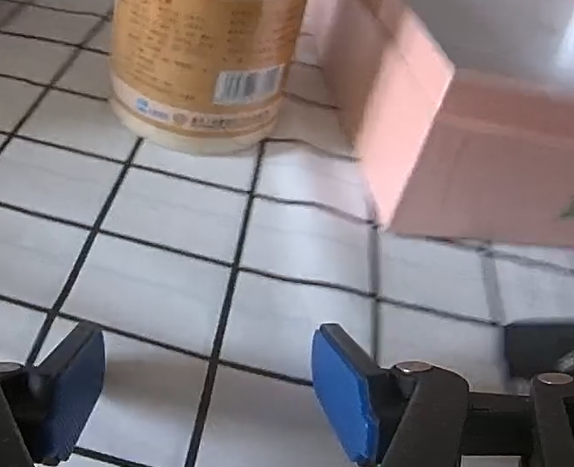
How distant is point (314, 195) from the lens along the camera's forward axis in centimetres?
26.3

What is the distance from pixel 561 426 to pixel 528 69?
14.49 inches

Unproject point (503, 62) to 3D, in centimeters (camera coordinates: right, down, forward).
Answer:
(14.4, -10.8, 39.7)

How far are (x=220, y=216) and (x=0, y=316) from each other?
0.091 meters

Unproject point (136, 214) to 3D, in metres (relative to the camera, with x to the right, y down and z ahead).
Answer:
(-0.054, -0.007, 0.231)

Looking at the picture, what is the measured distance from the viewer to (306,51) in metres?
0.355

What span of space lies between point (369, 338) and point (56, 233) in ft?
0.370

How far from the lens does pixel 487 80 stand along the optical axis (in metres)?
0.218

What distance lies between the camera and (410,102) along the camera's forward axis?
0.788 feet

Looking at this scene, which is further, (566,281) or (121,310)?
(566,281)

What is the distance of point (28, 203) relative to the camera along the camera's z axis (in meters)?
0.220

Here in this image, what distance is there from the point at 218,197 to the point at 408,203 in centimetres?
7.4

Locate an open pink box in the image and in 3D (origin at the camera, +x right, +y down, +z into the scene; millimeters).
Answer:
(534, 129), at (94, -37, 228)

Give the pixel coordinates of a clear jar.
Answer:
(213, 8)

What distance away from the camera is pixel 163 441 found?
0.170m

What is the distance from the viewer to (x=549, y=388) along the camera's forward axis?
0.309 feet

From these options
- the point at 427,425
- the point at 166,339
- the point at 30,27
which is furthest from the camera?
the point at 30,27

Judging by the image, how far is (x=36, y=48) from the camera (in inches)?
11.59

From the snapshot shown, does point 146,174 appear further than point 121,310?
Yes
